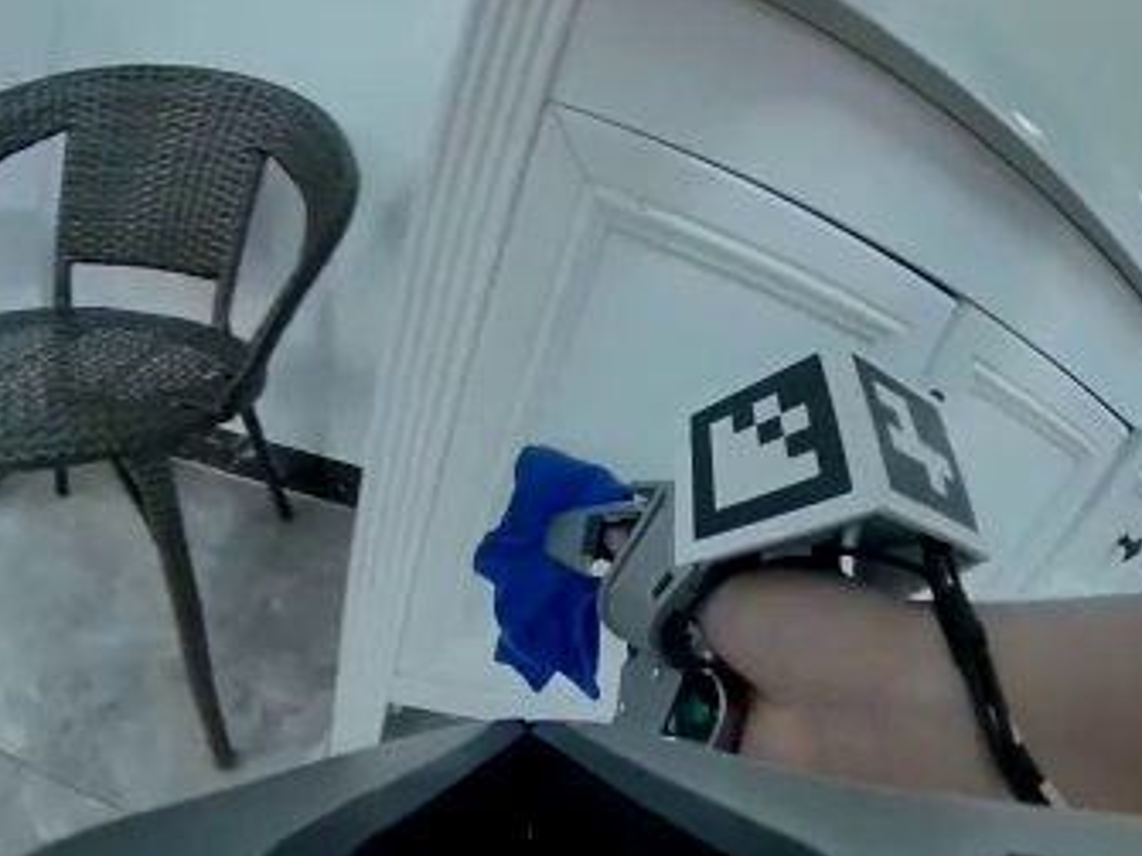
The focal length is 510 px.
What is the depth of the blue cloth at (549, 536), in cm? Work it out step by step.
Actual size ≈ 13.3 cm
Edges: (528, 678), (562, 456)
Size in the image = √((562 − 528)² + (678 − 456)²) = 225 px
Distance from the camera = focal length × actual size ÷ size in the image = 510 × 13.3 ÷ 225 = 30.1 cm
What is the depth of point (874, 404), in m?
0.13
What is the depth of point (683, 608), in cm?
15.9
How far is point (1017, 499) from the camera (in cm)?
36.7
